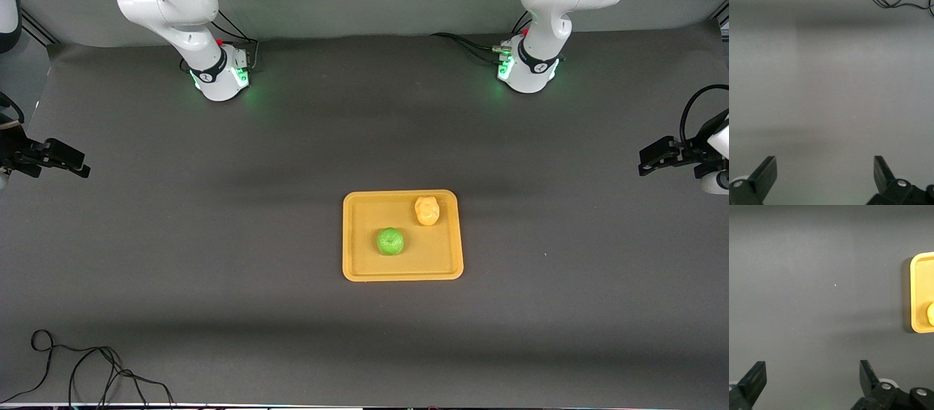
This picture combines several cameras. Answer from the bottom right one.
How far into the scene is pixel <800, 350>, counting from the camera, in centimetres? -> about 61.3 centimetres
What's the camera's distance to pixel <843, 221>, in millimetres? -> about 533 millimetres
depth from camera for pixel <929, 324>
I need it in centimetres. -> about 59.1 centimetres
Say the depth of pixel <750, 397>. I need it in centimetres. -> about 11.7 centimetres
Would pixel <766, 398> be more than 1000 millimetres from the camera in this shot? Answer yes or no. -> no
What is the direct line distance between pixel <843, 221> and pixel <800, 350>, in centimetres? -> about 47.0 centimetres
